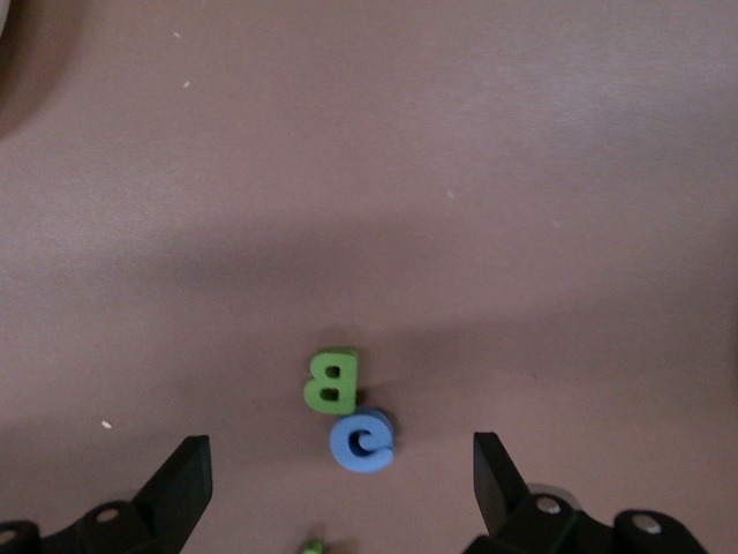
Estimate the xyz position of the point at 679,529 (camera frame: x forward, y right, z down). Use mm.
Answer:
(94, 65, 53)

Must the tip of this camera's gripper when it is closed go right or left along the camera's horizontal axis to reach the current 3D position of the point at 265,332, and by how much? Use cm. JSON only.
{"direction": "left", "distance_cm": 4.1}

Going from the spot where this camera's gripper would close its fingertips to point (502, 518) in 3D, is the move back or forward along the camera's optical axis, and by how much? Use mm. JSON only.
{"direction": "back", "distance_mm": 50}

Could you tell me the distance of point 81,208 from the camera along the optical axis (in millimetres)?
212

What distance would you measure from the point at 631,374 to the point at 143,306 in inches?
9.49

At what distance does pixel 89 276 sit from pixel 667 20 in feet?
0.934

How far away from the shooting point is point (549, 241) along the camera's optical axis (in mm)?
204

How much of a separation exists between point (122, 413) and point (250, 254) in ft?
0.370

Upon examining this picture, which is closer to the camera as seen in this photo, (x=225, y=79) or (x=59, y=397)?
(x=225, y=79)

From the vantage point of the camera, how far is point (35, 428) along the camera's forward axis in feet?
0.782

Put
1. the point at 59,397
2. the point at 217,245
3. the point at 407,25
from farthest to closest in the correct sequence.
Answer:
the point at 59,397
the point at 217,245
the point at 407,25

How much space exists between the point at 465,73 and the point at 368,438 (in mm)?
175

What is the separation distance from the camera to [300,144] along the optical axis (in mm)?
201

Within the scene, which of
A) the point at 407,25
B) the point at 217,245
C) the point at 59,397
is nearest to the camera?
the point at 407,25

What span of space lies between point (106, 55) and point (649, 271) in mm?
265

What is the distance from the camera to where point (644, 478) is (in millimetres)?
225

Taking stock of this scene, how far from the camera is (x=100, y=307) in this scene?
0.222m

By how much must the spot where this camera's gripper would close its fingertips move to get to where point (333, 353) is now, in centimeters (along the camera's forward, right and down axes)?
(5.0, -0.7, -2.4)

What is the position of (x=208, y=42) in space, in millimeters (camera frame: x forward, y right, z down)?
(194, -72, -104)

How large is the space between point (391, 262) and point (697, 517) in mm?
206

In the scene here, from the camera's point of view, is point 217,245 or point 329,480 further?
point 329,480

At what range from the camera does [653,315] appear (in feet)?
0.682

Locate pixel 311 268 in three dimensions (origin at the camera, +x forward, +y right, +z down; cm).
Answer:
(21.2, -2.8, -0.5)

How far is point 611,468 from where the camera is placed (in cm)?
22.5

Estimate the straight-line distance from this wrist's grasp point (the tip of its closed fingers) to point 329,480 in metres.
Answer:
0.086

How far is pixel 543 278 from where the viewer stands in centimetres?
20.7
